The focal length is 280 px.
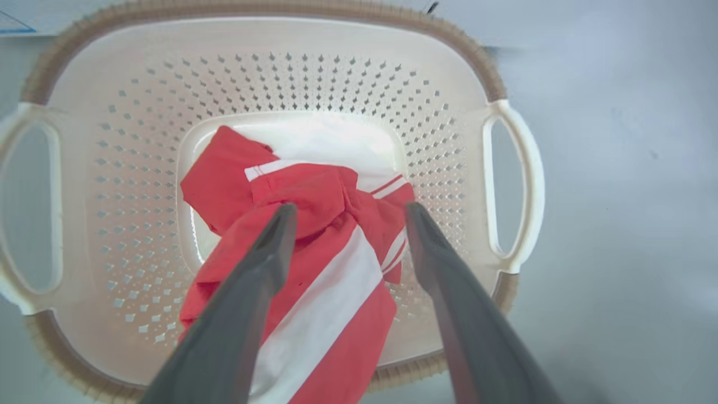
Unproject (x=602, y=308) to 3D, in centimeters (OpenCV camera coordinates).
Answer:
(35.5, 16.6, 38.3)

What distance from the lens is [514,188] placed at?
364 millimetres

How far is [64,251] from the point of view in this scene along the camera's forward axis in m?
0.166

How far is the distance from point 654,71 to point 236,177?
2.073ft

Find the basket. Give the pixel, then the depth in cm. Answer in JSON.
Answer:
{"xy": [281, 84], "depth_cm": 25.9}

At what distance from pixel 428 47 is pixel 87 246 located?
27.6 centimetres

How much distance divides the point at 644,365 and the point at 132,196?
27.68 inches

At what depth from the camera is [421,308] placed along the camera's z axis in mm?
222

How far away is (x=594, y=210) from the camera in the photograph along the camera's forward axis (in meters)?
0.384

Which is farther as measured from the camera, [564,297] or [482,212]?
[564,297]

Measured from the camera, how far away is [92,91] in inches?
7.14

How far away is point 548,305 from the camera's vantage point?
370 millimetres

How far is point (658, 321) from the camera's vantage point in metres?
0.398

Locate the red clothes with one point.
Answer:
(314, 196)

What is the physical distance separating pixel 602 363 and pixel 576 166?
0.951 ft

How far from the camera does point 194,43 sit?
7.63 inches

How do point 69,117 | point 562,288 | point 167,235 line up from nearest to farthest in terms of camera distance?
1. point 69,117
2. point 167,235
3. point 562,288

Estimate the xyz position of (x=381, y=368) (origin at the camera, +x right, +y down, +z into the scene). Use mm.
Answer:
(15, 107, 167)

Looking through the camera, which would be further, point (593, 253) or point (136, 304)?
point (593, 253)
